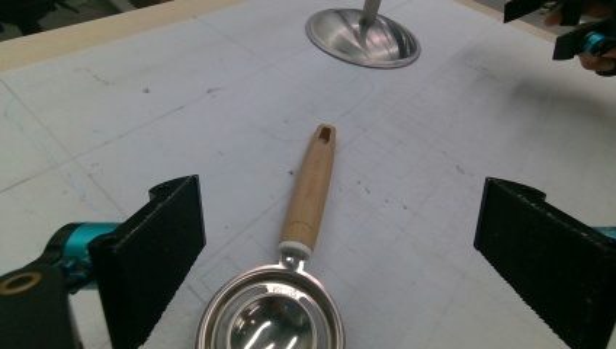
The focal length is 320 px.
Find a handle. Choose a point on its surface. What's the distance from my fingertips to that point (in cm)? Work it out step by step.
Where the fingertips would meet: at (335, 195), depth ≈ 11.4 cm
Handle: at (304, 214), depth ≈ 19.5 cm
Ahead = object depth - fingertip depth = 19.5 - 11.4 = 8.1 cm
Right of the fingertips ≈ -1.2 cm
Down from the fingertips ≈ 1.7 cm
Total distance = √(ahead² + right² + down²) = √(8.1² + (-1.2)² + 1.7²) = 8.4 cm
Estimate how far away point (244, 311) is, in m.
0.166
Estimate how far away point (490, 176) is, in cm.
27.0
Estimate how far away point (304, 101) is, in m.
0.299
